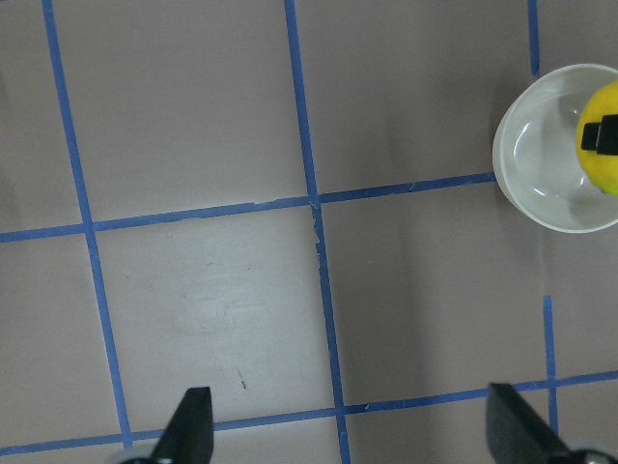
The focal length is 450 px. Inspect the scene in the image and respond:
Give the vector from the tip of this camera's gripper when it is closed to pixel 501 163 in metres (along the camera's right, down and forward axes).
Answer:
(0.160, -0.121, 0.245)

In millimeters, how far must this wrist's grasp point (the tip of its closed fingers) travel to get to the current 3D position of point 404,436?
399

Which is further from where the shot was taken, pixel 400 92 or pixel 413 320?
pixel 413 320

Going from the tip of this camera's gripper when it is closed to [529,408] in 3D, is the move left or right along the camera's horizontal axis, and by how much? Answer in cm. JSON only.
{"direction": "right", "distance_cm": 4.9}

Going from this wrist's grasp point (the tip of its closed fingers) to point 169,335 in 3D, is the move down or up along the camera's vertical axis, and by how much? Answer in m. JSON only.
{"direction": "down", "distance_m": 0.054}

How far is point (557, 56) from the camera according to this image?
461 mm

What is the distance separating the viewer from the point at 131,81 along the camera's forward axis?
1.484 feet

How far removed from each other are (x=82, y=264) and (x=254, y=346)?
203mm

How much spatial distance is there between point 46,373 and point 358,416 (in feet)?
1.140

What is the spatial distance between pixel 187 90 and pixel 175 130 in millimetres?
43

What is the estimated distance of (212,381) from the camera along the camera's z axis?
1.624 ft

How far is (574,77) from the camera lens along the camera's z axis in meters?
0.412

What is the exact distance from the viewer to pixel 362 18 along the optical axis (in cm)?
45.0

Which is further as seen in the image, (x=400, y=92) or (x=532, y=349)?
(x=532, y=349)

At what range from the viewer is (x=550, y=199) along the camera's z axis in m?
0.478

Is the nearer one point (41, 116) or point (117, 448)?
point (41, 116)

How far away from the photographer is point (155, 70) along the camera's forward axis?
0.451 meters

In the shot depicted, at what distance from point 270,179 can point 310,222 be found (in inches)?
2.43

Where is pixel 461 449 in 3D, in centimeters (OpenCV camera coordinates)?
(17.1, 24.8, 51.2)

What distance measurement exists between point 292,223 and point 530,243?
25.8cm

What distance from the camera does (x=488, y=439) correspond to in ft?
0.475

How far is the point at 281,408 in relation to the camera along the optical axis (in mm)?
501

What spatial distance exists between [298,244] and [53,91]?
0.961 feet

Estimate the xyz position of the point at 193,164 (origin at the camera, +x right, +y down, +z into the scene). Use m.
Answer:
(-0.122, -0.072, 0.464)

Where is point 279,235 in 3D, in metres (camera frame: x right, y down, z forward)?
(-0.034, 0.002, 0.476)
